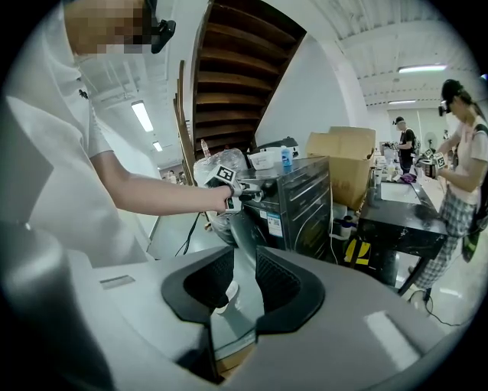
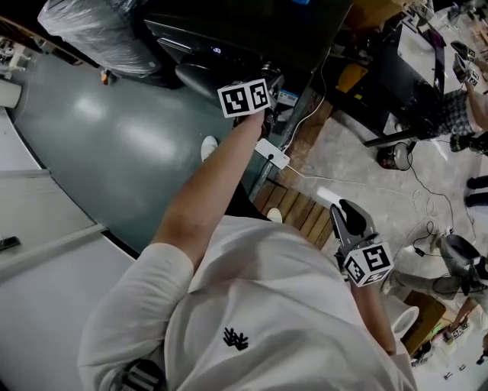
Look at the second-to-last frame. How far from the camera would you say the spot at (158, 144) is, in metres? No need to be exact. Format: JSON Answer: {"answer_m": 3.2}
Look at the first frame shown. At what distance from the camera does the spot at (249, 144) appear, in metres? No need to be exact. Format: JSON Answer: {"answer_m": 2.4}
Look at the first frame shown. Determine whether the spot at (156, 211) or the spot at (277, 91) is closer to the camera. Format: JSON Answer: {"answer": "spot at (156, 211)"}
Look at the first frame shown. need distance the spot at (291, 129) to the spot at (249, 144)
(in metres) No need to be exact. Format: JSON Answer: {"answer_m": 1.1}
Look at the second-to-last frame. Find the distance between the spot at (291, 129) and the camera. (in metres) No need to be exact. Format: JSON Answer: {"answer_m": 1.6}
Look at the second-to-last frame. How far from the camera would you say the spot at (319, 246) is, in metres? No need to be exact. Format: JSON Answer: {"answer_m": 0.7}
